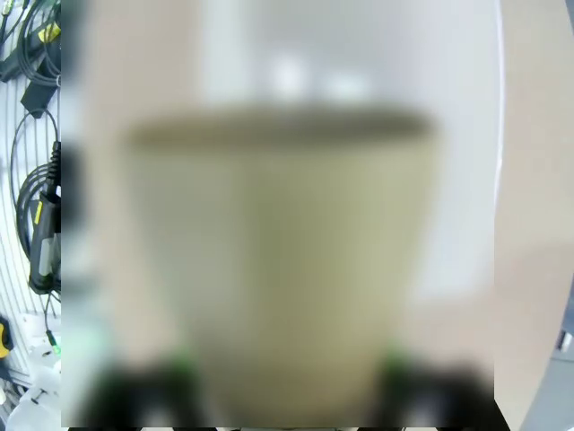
How far is the point at (547,365) away from the point at (457,34) in inches?
Answer: About 17.9 inches.
Based on this photo, what's the distance between the point at (535,217) and the point at (565,257) in inches?
Answer: About 3.3 inches.
depth of the point at (457,34)
(in inches)
Answer: About 9.8 inches.
How far apart are the point at (560,291) and the point at (500,154) in real space, point to point in inches?
Answer: About 8.3 inches.
camera distance: the point at (547,365) less than the point at (471,79)? True or false?
Answer: False.
From this vantage point, how far off is the point at (560,291) in inches?
Answer: About 12.3 inches.
